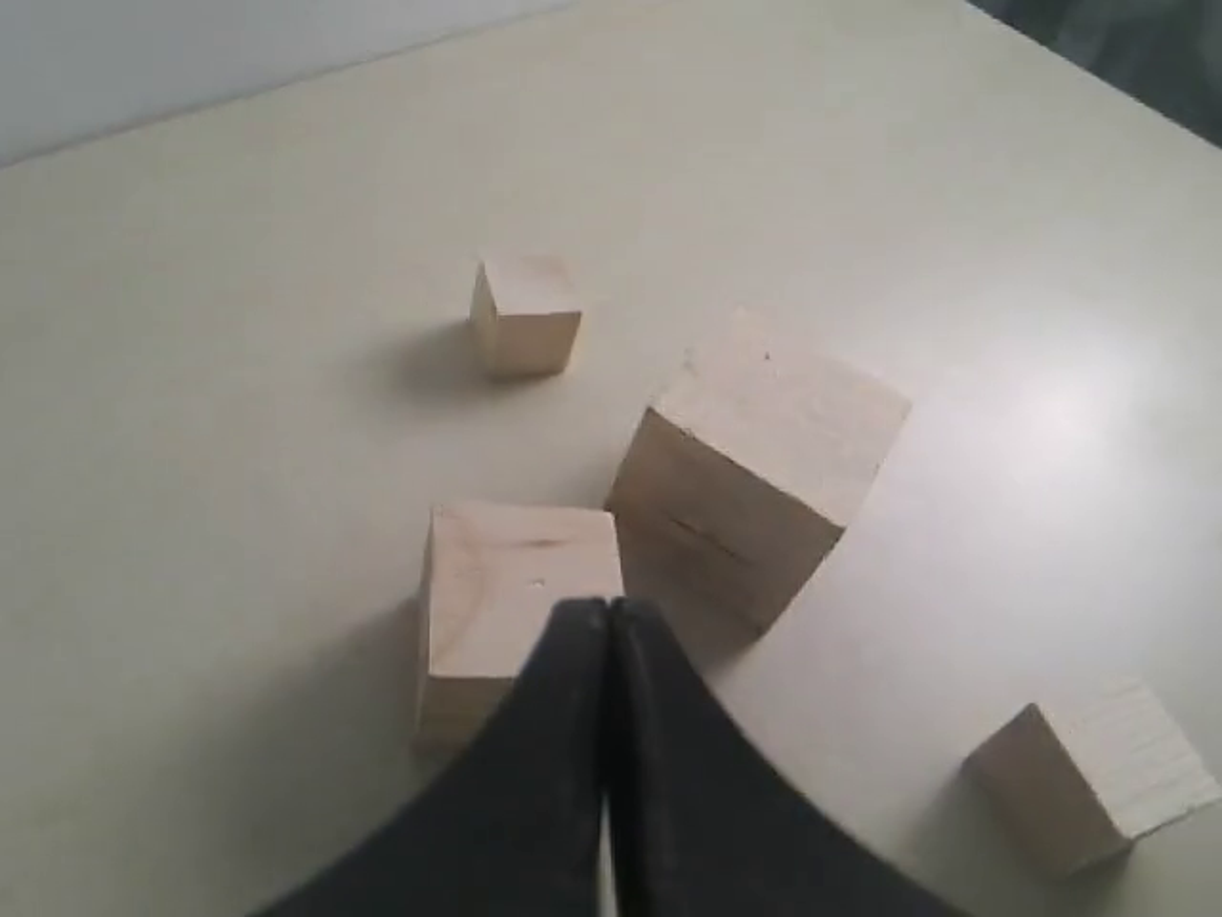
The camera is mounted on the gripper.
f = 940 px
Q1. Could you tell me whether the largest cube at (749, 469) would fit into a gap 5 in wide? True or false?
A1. true

